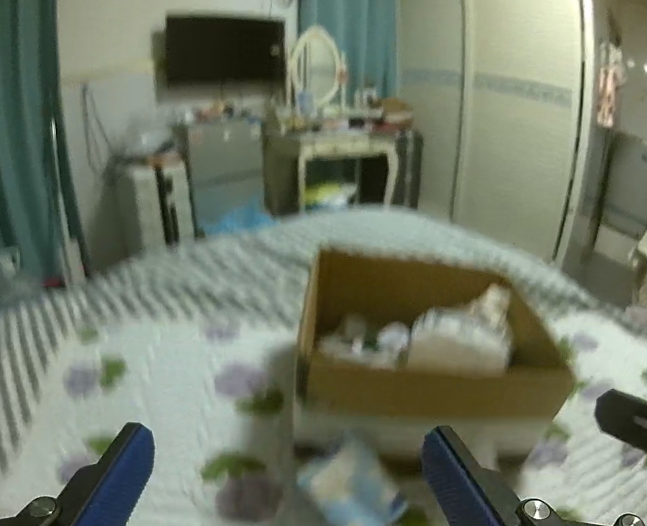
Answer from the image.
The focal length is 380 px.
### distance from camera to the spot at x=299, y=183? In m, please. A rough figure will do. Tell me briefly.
2.1 m.

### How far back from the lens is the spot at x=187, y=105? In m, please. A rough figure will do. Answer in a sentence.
The camera is 1.9 m from the spot at x=187, y=105.

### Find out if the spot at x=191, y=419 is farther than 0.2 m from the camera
Yes

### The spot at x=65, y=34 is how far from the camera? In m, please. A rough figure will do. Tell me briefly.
Close to 1.4 m.

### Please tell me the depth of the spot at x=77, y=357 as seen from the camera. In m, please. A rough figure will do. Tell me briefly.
Looks like 0.3 m.

